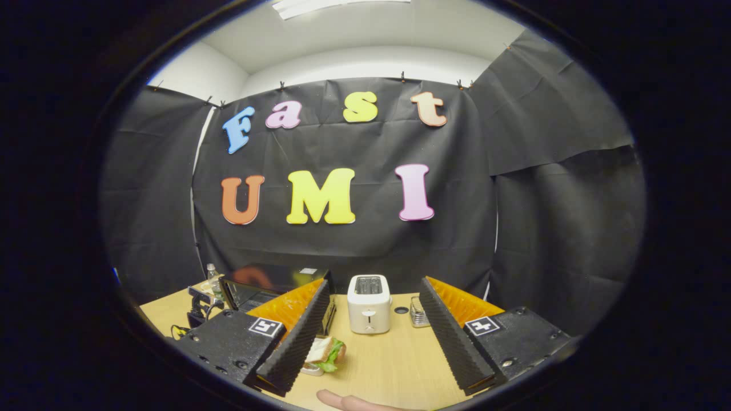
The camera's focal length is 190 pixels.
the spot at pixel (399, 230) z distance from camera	840 mm.
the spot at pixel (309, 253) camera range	855 mm.
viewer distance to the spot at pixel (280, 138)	888 mm.
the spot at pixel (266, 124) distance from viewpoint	868 mm.
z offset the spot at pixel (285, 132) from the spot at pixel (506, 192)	202 mm.
